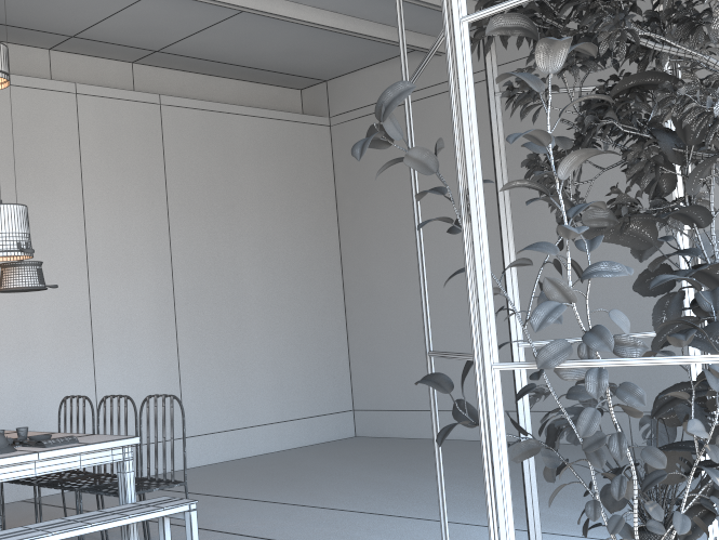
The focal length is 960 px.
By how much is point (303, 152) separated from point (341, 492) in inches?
194

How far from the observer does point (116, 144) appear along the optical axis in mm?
9410

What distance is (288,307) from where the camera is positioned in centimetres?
1090

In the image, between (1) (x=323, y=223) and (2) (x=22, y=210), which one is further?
(1) (x=323, y=223)

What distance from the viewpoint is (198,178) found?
1013 cm

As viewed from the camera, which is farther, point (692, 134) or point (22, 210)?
point (22, 210)

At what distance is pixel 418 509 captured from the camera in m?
6.73

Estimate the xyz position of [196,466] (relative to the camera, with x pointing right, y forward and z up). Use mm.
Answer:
(-1675, 9731, -2019)

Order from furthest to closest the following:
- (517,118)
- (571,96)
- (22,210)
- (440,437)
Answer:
1. (517,118)
2. (22,210)
3. (571,96)
4. (440,437)

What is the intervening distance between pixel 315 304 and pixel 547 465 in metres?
7.92

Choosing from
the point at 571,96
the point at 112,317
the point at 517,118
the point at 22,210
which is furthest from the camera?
the point at 517,118

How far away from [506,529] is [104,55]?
8.09m

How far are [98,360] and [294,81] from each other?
14.6 feet

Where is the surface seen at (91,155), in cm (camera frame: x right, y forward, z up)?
(-261, 919, 112)

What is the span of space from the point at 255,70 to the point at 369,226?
7.32 ft

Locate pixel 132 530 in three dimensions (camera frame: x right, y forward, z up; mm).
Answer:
(-1232, 5124, -1416)

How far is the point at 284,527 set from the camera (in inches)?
251

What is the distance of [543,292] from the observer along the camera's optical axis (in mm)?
2869

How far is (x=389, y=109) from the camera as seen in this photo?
10.8 feet

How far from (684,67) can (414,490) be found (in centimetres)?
517

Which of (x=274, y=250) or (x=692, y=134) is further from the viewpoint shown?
(x=274, y=250)

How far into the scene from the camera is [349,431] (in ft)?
37.5

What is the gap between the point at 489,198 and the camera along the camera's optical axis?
10157 millimetres
